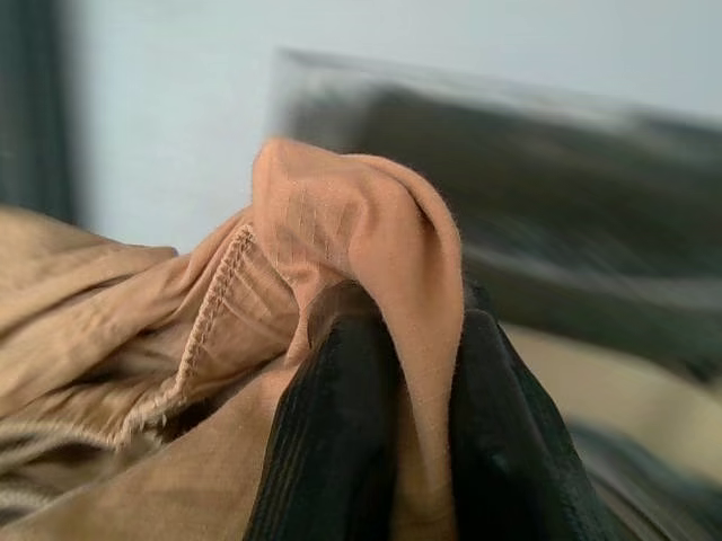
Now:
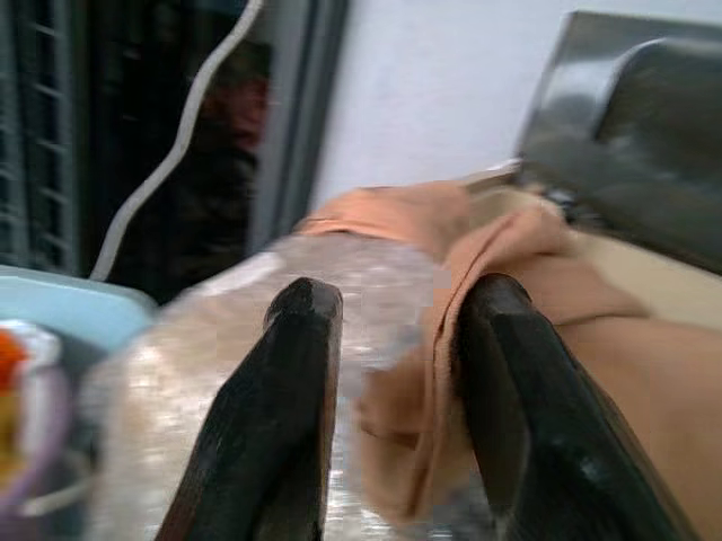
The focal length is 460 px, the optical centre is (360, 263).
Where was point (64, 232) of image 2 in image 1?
out of view
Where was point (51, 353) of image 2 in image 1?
out of view
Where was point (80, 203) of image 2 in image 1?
out of view
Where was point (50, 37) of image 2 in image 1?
out of view
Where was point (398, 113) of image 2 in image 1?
[158, 154]
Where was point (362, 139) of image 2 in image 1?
[123, 186]
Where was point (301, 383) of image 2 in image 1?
on the gripper
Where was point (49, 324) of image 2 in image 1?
out of view
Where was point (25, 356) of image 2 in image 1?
out of view
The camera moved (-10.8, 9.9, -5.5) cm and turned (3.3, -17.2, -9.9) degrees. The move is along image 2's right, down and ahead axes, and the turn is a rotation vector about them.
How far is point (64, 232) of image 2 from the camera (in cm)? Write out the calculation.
Match in image 1: out of view, so can't triangulate
Depth by eye ≈ 122.9 cm
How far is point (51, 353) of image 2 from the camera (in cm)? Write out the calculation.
Match in image 1: out of view, so can't triangulate
Depth by eye ≈ 50.0 cm
